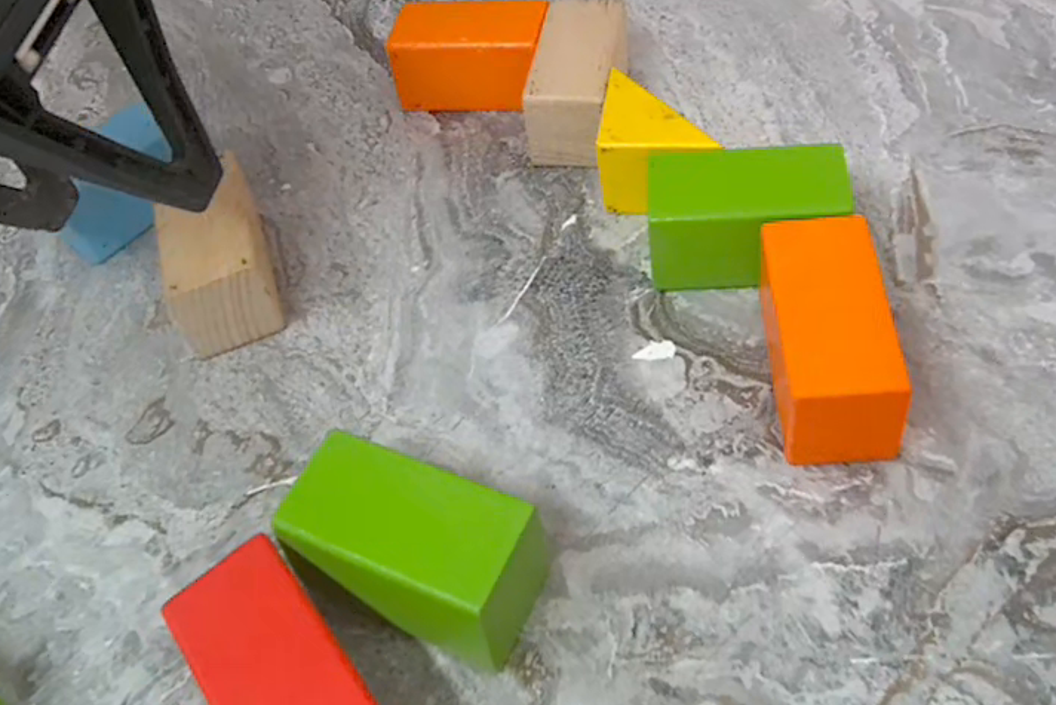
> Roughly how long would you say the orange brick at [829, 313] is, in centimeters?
Approximately 6.4 cm.
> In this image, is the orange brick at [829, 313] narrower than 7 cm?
Yes.
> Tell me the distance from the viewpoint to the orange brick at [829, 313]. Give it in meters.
0.264 m or so.
